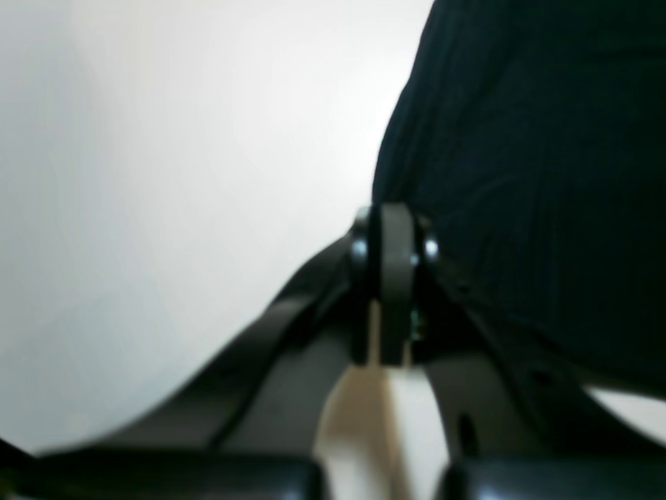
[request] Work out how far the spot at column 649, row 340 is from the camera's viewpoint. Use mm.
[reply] I'd say 127 millimetres.
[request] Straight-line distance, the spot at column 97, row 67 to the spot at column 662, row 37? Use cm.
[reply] Roughly 27.3 centimetres.
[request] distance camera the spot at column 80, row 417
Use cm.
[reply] The camera is 16.7 centimetres from the spot at column 80, row 417.
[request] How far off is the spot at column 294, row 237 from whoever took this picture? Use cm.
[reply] I'd estimate 16.7 centimetres.
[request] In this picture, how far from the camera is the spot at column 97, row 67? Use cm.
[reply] 20.4 centimetres.
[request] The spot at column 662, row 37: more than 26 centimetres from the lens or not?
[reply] no
